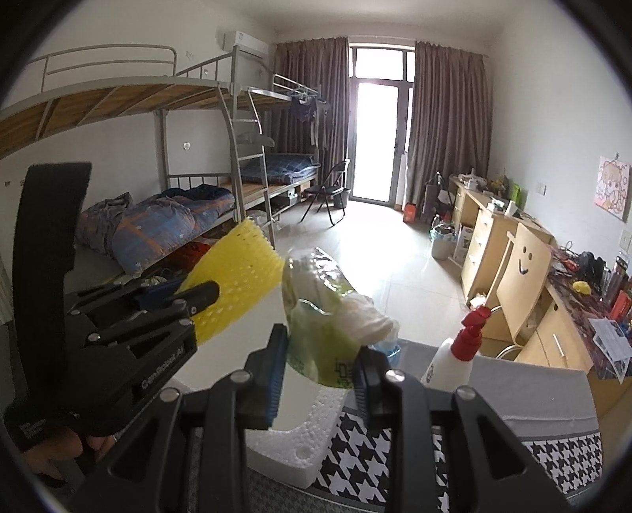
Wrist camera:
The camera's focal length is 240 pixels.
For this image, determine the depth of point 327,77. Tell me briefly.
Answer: Roughly 2.66 m from the viewpoint.
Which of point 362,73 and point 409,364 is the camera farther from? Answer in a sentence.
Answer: I'd go with point 362,73.
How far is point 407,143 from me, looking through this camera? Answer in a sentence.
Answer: The camera is 2.92 m from point 407,143.
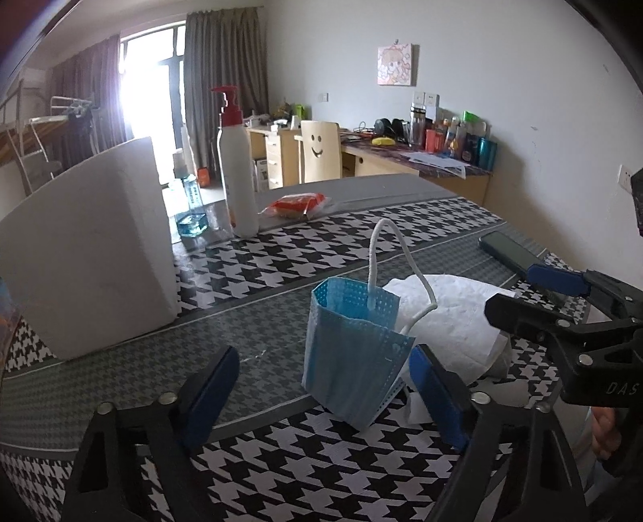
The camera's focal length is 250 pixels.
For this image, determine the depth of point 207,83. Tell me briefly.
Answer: Roughly 2.22 m from the viewpoint.
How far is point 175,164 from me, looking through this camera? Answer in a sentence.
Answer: The camera is 0.25 m from point 175,164.
